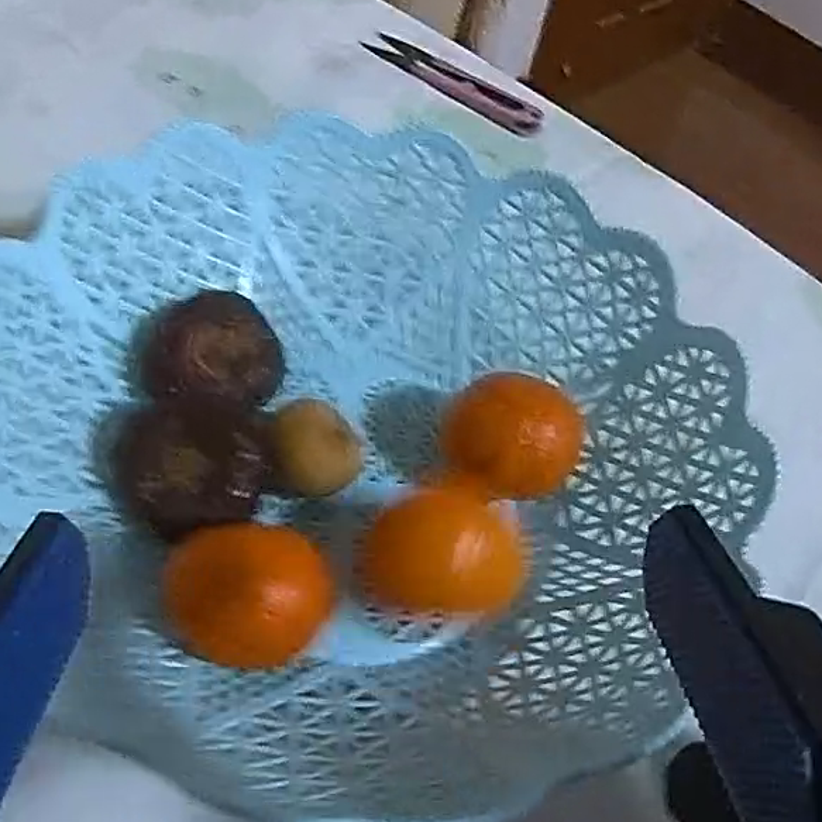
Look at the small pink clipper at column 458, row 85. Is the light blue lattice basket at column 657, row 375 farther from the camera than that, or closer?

closer

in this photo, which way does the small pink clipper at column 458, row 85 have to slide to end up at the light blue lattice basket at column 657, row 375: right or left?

right

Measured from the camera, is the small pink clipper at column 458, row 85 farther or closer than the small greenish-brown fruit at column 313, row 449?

farther

